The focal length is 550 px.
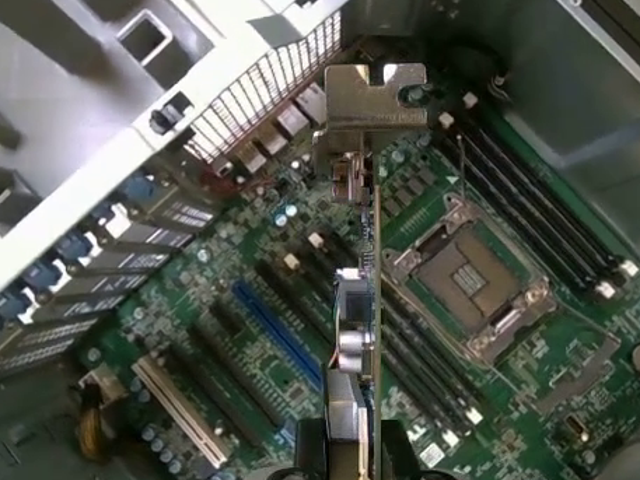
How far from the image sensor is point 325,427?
0.125 metres

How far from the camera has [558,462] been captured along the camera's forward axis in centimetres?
35.2

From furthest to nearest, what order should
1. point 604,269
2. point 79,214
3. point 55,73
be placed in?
1. point 55,73
2. point 604,269
3. point 79,214

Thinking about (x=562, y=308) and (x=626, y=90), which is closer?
(x=626, y=90)

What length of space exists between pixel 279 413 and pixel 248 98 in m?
0.205

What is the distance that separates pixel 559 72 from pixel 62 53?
1.048ft

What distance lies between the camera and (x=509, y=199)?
1.196 ft

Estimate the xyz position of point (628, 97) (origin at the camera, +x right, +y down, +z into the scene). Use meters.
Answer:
(0.132, -0.061, 0.236)

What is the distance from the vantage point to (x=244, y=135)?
34.1 centimetres

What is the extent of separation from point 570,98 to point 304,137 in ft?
0.540

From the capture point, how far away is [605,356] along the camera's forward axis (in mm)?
355

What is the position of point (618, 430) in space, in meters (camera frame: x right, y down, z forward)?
(0.188, 0.120, 0.352)

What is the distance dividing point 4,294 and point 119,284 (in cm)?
9.1

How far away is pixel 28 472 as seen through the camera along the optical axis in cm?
27.0

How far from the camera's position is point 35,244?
0.221 m

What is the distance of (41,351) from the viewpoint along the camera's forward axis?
32.3cm

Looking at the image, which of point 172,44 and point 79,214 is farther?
point 172,44
